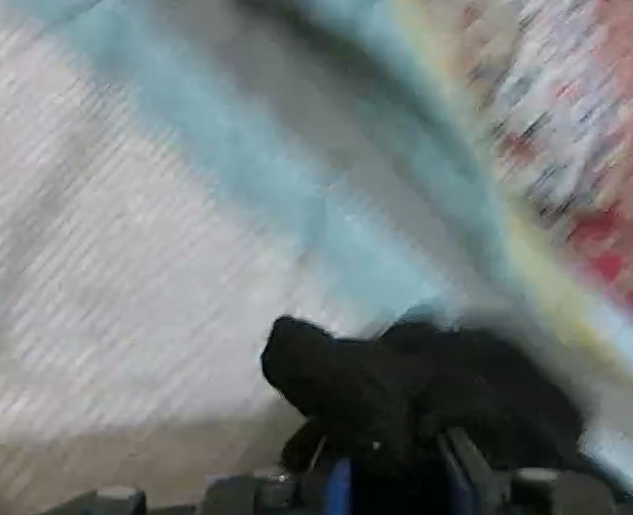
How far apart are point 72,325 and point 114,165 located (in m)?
0.12

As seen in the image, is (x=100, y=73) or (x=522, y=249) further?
(x=522, y=249)

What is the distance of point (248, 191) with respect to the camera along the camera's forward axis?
482mm

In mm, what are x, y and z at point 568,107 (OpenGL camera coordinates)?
(253, 154, -680)

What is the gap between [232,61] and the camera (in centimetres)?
55.3

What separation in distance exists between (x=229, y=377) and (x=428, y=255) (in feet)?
0.85

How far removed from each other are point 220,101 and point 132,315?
21.4cm

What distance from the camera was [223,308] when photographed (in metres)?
0.41

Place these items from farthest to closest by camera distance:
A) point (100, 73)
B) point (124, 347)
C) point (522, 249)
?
point (522, 249) > point (100, 73) > point (124, 347)

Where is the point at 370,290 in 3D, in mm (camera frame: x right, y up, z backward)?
(39, -24, -513)

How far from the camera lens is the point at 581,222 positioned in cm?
71.2

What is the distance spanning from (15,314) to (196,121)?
21.7 centimetres

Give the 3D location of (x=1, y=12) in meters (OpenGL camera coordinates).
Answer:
(-0.209, 0.157, -0.412)

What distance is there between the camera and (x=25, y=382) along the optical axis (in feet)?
0.98

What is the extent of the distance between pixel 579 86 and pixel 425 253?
276 millimetres

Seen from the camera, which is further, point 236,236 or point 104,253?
point 236,236

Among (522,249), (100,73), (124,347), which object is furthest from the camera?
(522,249)

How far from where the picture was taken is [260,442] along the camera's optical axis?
37.0 cm

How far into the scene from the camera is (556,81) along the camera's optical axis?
0.68 m

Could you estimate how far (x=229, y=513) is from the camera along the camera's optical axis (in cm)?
8.8

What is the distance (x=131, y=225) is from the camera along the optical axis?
15.56 inches

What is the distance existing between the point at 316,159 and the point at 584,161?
0.989ft

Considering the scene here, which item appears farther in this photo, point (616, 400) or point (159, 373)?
point (616, 400)
